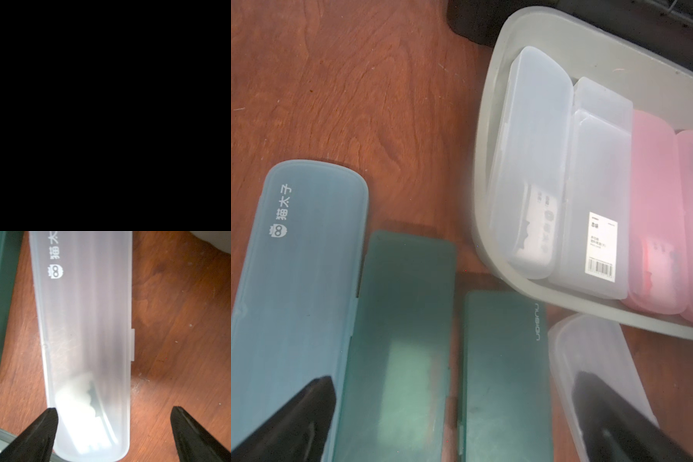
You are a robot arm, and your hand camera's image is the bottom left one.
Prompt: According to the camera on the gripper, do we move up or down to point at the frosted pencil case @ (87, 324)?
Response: up

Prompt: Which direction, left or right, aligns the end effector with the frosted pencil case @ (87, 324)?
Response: left

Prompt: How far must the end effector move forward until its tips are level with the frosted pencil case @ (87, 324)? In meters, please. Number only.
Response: 0.050

